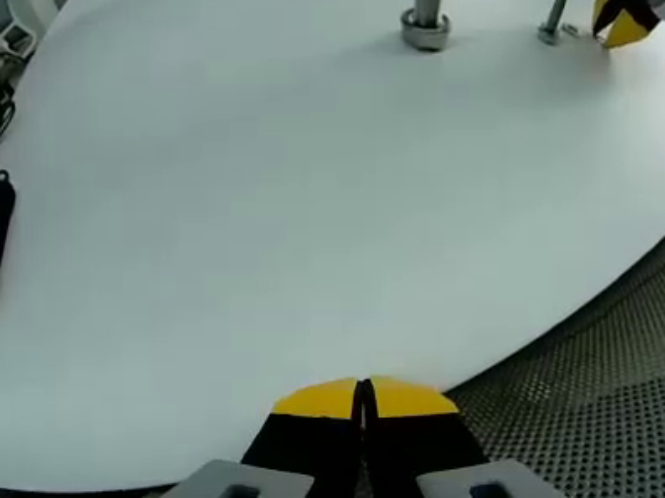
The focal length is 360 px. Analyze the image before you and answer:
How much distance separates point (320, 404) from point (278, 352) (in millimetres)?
54

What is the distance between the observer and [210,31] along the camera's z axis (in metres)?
0.246

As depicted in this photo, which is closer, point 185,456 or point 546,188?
point 185,456

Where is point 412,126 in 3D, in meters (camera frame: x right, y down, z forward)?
(0.044, -0.067, 0.183)

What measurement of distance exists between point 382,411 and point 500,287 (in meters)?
0.087

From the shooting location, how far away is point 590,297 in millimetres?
136

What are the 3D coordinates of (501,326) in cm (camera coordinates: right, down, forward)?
(7.2, 3.4, 13.8)

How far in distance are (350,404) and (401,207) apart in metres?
0.099

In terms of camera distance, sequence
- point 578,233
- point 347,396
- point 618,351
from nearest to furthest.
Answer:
point 347,396 < point 618,351 < point 578,233

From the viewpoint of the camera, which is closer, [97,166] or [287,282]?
[287,282]

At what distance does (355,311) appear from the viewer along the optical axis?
148 mm

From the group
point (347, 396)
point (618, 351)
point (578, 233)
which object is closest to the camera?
point (347, 396)

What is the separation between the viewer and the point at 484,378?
133 millimetres

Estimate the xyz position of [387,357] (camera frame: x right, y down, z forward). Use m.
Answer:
(0.022, 0.045, 0.139)

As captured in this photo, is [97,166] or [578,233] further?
[97,166]

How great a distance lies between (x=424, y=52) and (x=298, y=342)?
0.198 m

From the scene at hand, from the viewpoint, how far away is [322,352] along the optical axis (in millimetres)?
143

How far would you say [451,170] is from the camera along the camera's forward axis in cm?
17.0

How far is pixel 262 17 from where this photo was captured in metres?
0.246

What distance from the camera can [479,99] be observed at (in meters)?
0.188

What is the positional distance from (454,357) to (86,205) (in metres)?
0.226

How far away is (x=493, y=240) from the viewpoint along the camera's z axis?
6.03 inches

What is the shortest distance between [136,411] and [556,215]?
0.229 meters
